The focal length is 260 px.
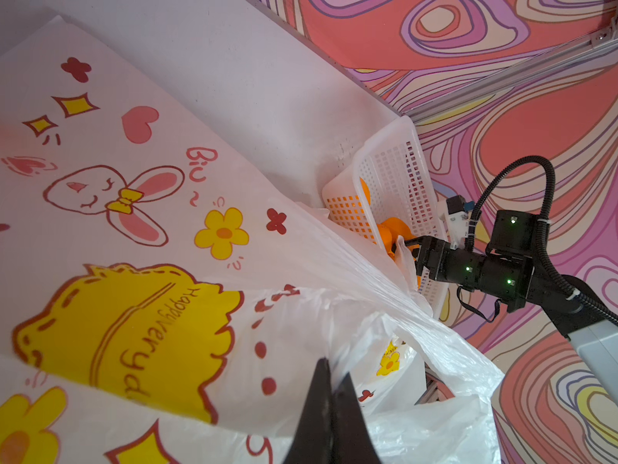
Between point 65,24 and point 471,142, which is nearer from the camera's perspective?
point 65,24

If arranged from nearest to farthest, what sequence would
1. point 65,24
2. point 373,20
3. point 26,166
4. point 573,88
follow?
point 26,166
point 65,24
point 373,20
point 573,88

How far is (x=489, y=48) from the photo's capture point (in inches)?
20.93

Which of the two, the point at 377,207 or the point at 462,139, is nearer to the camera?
the point at 377,207

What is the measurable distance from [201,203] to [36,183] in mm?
91

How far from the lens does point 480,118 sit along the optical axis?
650mm

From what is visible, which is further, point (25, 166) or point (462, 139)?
point (462, 139)

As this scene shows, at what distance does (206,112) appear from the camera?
0.312 m

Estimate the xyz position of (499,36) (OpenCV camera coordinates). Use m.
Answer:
(0.395, -0.379, 0.502)

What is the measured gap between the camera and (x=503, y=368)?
59.6cm

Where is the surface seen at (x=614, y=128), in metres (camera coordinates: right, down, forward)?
(0.621, -0.196, 0.476)

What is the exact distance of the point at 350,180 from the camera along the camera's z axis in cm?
35.7

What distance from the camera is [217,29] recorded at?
0.338m

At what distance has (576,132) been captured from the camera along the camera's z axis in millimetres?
516

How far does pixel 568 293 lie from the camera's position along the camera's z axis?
321 millimetres

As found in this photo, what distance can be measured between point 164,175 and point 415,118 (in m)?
0.776

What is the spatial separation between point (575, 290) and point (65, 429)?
0.508 metres

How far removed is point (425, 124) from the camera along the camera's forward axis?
75.7 cm

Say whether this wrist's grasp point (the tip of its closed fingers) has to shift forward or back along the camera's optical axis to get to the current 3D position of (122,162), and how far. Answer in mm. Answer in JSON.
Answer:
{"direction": "forward", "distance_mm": 94}

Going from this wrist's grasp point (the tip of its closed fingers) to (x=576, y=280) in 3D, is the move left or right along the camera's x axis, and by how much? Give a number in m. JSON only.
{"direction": "right", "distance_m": 0.363}

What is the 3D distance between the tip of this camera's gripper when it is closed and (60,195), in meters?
0.190

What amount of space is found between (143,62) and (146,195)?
167 mm

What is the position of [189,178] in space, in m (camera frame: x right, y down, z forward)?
(-0.087, -0.038, 0.199)

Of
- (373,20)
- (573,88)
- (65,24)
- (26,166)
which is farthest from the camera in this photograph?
(573,88)

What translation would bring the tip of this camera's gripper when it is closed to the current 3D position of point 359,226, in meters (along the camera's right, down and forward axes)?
(0.069, -0.057, 0.290)

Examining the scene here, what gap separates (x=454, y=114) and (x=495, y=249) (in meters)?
0.465

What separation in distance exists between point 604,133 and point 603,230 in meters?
0.188
